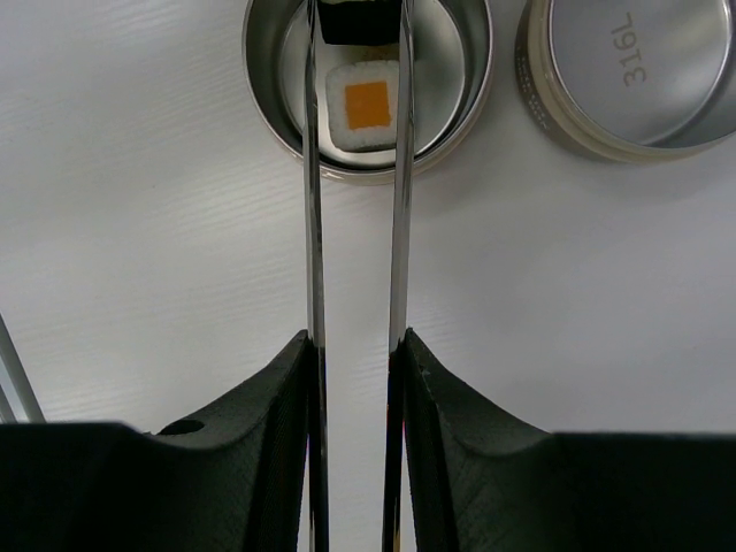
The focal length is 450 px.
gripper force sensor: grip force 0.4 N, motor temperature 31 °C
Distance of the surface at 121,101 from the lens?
0.259 m
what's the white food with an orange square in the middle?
sushi
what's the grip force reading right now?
the grip force is 0.4 N.
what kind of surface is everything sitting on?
a pale, whitish tabletop
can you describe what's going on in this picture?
a gripper with two long metal fingers is reaching over a round metal container with a piece of sushi in it. a dark item is between the fingers at the top edge, and another round metal piece marked 316L sits off to the right.
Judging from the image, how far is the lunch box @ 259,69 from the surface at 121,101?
0.100 m
